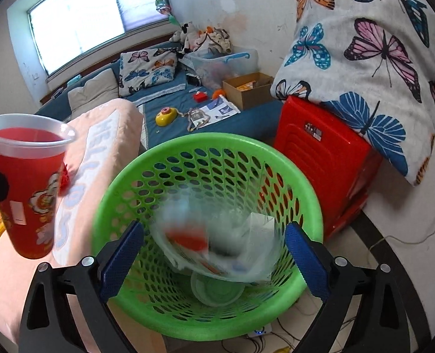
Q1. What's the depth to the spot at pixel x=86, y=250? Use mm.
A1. 165 mm

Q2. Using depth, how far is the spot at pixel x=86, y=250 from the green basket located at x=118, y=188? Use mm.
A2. 99 mm

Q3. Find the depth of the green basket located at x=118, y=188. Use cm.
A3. 22.9 cm

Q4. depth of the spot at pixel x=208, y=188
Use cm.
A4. 33.8 cm

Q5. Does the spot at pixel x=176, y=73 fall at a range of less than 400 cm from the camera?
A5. yes

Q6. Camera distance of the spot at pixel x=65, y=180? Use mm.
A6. 241 mm

